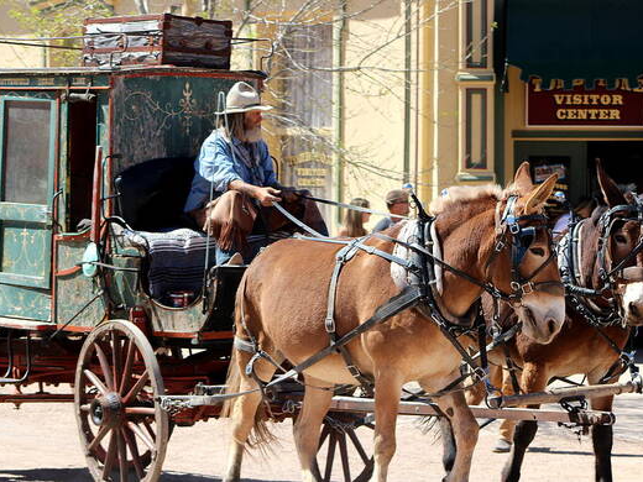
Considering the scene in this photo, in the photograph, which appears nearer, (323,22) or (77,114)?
(77,114)

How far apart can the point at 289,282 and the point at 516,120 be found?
1753 centimetres

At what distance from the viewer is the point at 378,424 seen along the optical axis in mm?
13971

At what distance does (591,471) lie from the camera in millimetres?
20043

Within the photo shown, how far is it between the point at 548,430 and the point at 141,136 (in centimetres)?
764

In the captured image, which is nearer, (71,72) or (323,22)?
(71,72)

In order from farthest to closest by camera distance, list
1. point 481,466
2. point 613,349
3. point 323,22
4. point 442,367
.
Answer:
1. point 323,22
2. point 481,466
3. point 613,349
4. point 442,367

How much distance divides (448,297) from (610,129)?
19.0m

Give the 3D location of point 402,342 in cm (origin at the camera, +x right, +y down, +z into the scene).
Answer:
(42, 53, 1400)

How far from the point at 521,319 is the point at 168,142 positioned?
5124 mm

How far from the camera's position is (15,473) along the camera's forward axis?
18645 mm

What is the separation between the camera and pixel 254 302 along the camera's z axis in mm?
16201

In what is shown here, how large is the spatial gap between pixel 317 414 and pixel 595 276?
2299 mm

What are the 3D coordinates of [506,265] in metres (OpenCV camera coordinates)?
(0.93, 0.12, 13.59)

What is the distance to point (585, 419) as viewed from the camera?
15657mm

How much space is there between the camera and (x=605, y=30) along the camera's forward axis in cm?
3089

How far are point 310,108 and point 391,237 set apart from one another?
2040cm

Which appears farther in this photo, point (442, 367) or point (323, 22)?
point (323, 22)

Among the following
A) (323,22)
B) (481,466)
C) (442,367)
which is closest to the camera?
(442,367)

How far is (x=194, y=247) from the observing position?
17168 millimetres

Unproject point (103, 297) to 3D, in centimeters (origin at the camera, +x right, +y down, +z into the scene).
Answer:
(-141, 36, 1737)

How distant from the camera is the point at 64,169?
17647 mm

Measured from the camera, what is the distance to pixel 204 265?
56.4ft
